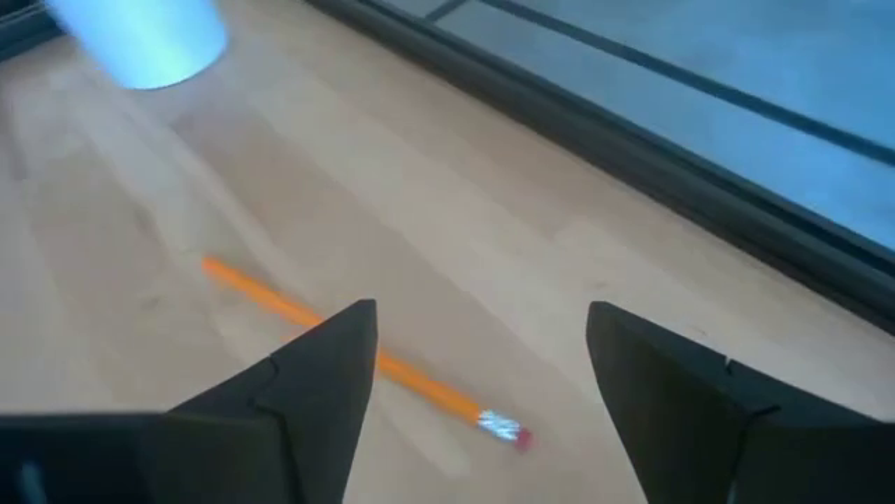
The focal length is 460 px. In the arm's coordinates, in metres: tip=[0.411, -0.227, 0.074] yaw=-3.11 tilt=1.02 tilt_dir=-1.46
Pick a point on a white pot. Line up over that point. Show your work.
White pot: at (147, 34)
Going straight down, the gripper lands at: (502, 431)
Gap right in the picture ≈ -0.215 m
Gap up in the picture ≈ 0.244 m
Picture right, in the arm's axes = (cos(yaw), sin(yaw)) = (cos(-3.11), sin(-3.11)) = (-1.000, -0.032)
Picture up, in the arm's axes = (-sin(yaw), cos(yaw)) = (0.032, -1.000)
Move = gap right × picture right + gap up × picture up = -0.215 × (-1.000, -0.032) + 0.244 × (0.032, -1.000) = (0.223, -0.237) m
Target = tip + move = (0.411, -0.227) + (0.223, -0.237) = (0.634, -0.464) m
Distance to move = √(0.223² + (-0.237)²) = 0.325 m
Already lined up (within 0.02 m)? 0.325 ≥ 0.02, so no
